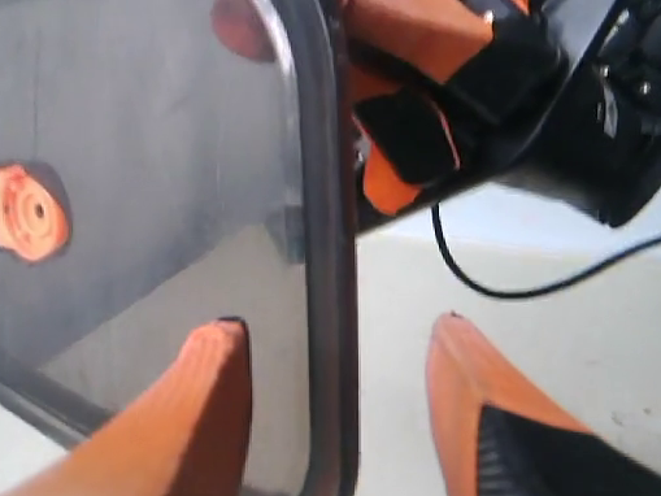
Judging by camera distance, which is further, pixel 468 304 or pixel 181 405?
pixel 468 304

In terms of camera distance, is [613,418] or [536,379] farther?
[536,379]

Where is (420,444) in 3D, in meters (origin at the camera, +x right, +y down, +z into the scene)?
(0.084, 0.184, 0.621)

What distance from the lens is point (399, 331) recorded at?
2.640ft

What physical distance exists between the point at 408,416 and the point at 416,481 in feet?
0.29

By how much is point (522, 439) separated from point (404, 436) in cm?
57.8

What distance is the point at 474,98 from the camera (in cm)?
19.2

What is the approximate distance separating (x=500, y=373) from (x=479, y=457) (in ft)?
0.04

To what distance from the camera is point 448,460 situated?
0.11 meters

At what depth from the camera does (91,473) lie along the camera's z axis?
72 millimetres

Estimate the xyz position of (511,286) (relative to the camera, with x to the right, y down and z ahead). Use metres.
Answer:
(0.244, 0.051, 0.874)

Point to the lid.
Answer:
(127, 172)

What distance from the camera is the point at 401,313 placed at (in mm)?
846

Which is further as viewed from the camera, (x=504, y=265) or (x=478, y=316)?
(x=504, y=265)

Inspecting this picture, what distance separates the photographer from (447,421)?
10.7 centimetres

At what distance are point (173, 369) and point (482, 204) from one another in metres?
1.05

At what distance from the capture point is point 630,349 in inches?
28.36

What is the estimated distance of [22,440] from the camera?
2.278 feet
